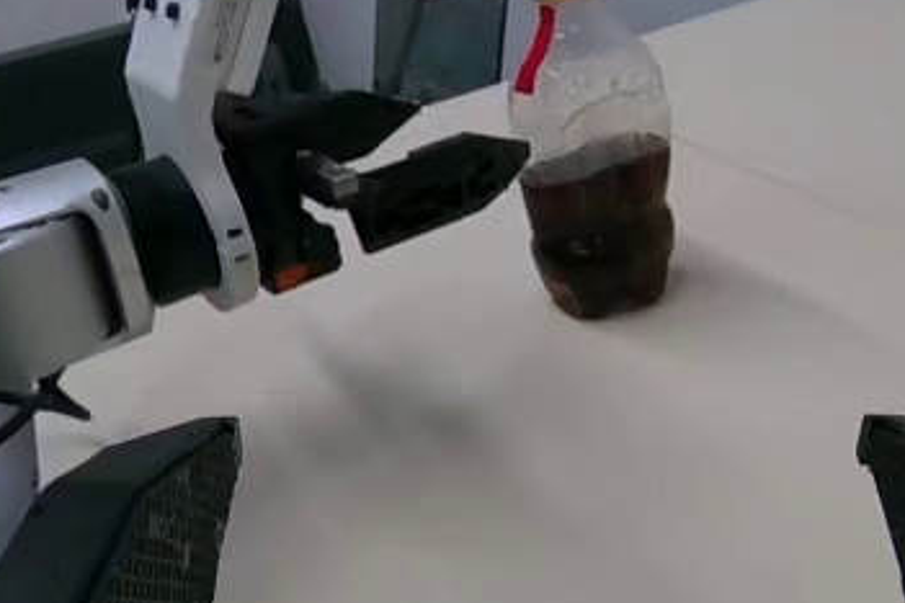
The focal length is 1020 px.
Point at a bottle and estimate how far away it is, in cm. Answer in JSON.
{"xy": [591, 96], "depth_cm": 38.5}
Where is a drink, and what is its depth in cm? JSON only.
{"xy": [602, 222], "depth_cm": 40.6}
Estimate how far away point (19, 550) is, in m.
0.070
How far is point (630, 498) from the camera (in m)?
0.346
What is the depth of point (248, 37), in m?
0.314
